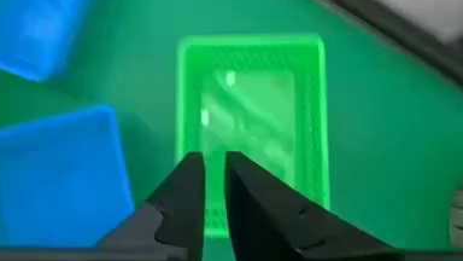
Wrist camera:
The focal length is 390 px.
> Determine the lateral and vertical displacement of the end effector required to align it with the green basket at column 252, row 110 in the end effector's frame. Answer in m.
right: 0.058 m and down: 0.077 m
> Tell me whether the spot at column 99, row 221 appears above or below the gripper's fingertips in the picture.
below
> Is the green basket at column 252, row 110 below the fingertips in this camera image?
no
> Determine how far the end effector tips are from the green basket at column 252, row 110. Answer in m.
0.253 m
